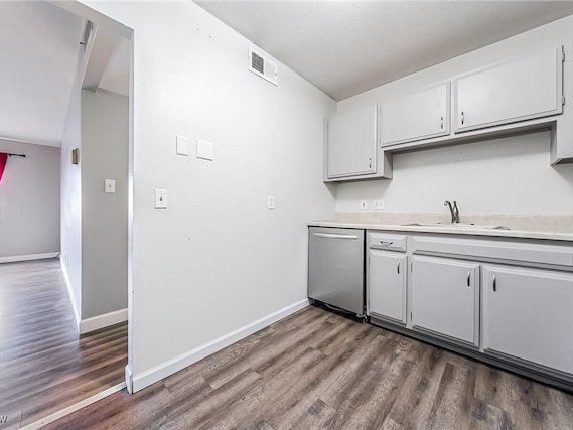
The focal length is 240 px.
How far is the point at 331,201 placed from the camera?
2983 millimetres

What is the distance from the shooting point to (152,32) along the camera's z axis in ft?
4.51

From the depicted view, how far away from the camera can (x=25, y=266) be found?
423cm

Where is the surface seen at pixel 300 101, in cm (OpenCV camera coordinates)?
(13, -117, 250)

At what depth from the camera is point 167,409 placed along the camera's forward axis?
1199mm

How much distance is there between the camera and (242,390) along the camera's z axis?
136 cm

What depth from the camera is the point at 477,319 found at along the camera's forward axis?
5.48 feet

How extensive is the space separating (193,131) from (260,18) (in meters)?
0.98

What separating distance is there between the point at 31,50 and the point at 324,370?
11.7 ft

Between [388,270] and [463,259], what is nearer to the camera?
[463,259]

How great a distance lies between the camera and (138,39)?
1317 millimetres

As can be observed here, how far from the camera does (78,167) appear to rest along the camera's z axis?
2.21 m

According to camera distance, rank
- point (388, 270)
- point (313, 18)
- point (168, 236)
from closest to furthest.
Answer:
point (168, 236) → point (313, 18) → point (388, 270)

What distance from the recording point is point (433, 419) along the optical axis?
47.7 inches

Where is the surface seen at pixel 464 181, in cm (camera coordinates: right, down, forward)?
(156, -29, 223)

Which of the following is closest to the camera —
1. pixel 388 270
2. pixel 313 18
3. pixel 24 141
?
pixel 313 18

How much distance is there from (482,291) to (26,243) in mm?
7389

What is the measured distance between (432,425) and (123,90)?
10.6ft

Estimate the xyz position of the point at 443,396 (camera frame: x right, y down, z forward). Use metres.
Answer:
(0.85, 0.99, 1.37)

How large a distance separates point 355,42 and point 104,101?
227 centimetres

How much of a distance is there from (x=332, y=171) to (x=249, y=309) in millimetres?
1696

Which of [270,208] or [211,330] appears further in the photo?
[270,208]
